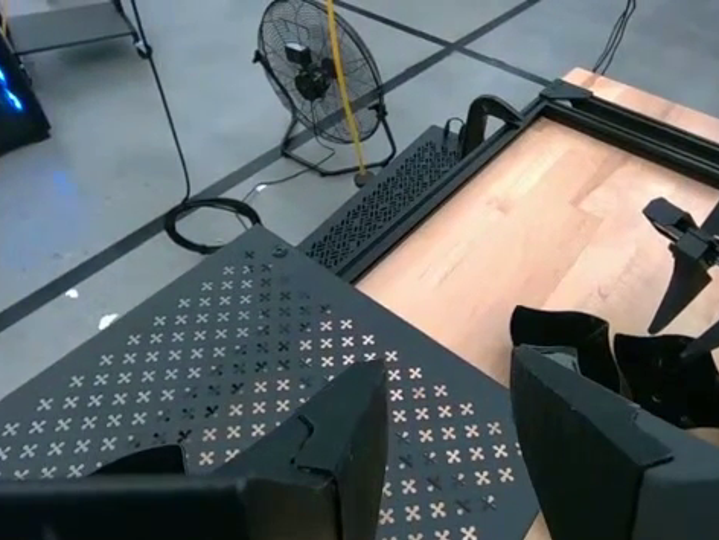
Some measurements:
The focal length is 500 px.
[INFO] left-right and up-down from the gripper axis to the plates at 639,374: 20 cm to the right, then 17 cm down
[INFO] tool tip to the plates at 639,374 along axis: 28 cm
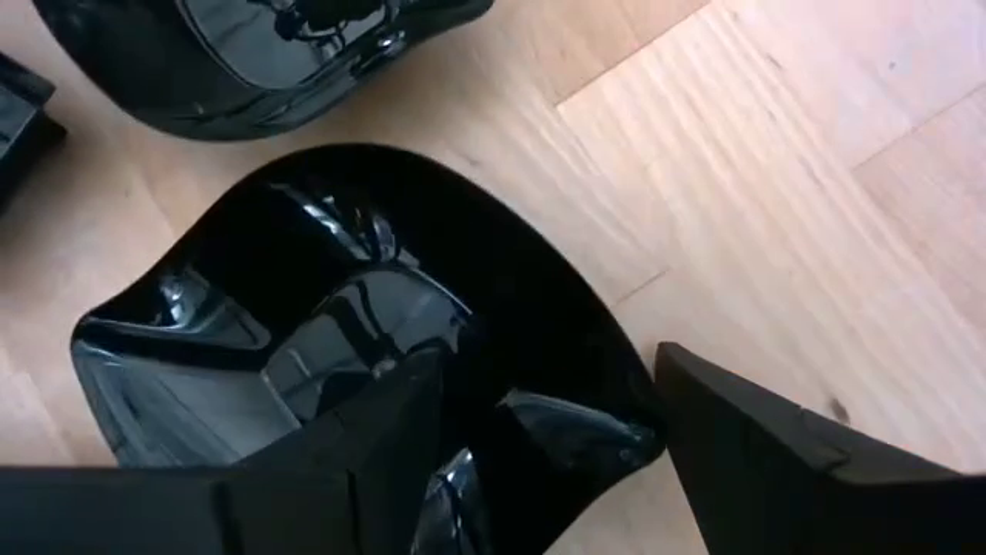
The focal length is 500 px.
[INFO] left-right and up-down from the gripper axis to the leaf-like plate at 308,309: 5 cm to the left, then 1 cm up
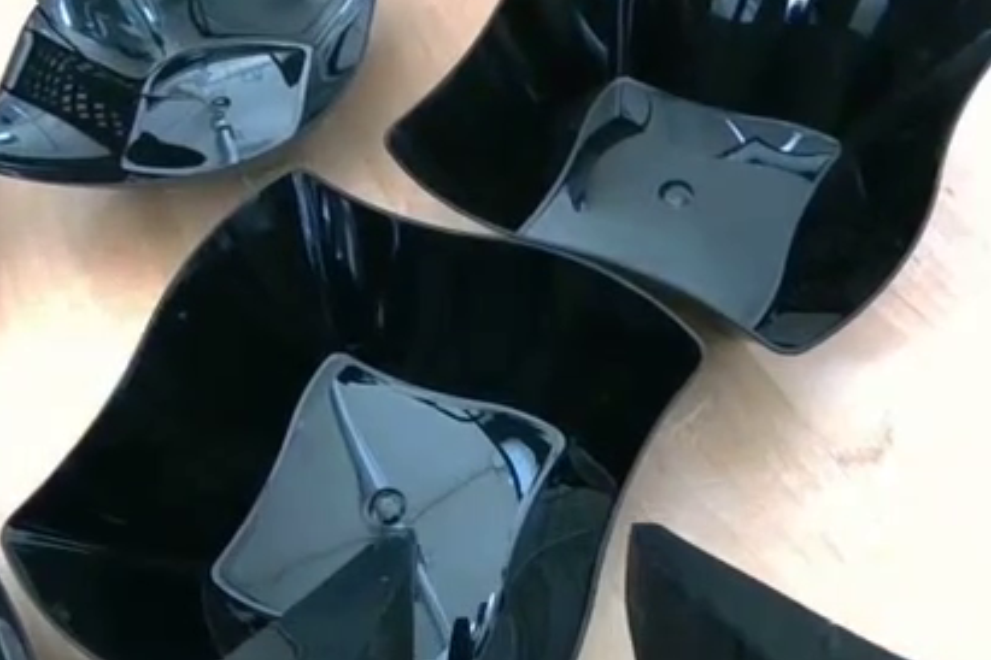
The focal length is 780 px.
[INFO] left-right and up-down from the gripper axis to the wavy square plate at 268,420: 5 cm to the left, then 0 cm up
